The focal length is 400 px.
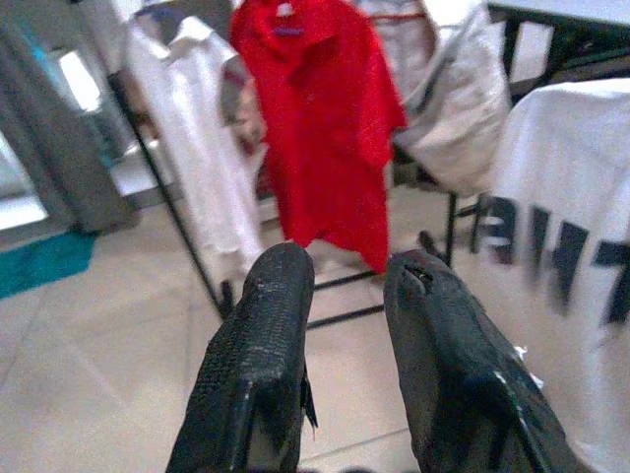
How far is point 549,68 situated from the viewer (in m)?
0.80

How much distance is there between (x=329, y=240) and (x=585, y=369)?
2.194ft

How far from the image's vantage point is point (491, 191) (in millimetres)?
398

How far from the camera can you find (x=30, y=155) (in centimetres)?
126.3

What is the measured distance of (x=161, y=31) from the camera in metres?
0.69

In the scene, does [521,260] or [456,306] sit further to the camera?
[521,260]

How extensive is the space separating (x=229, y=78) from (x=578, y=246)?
544mm

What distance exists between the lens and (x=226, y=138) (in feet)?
2.34

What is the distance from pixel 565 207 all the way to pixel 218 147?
578 millimetres

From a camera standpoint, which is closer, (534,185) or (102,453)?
(534,185)

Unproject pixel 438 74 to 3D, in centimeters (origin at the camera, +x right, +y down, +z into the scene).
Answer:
(21.8, -28.9, 71.4)

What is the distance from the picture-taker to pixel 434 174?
33.40 inches

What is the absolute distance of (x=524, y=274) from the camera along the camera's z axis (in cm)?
38.9

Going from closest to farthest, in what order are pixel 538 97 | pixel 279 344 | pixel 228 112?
pixel 279 344 < pixel 538 97 < pixel 228 112

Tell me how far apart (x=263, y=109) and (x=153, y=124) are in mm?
244

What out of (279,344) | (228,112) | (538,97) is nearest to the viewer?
(279,344)

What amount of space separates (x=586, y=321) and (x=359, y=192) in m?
0.52

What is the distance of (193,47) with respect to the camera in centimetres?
65.3

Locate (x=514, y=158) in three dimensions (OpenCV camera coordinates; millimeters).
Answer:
(181, -70, 363)

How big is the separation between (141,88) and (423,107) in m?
0.55

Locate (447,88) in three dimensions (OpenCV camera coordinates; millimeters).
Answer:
(239, -269, 728)

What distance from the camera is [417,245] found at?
4.060 ft

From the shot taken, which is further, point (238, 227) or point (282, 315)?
point (238, 227)
